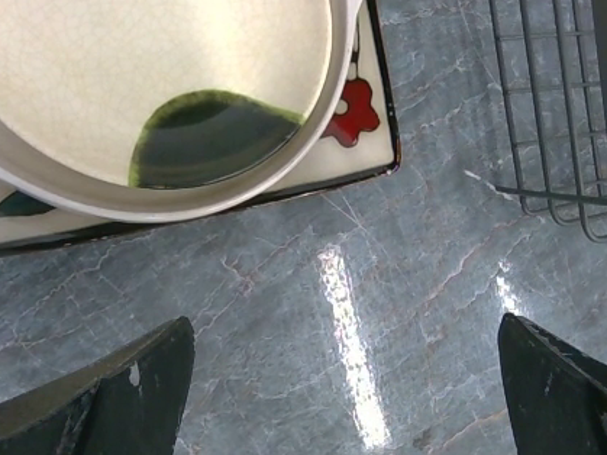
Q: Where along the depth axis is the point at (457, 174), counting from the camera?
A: 33.2 cm
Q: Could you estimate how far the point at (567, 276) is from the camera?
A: 35.9 cm
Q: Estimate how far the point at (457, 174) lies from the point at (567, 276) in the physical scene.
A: 10.7 cm
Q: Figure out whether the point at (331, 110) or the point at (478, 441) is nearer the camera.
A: The point at (331, 110)
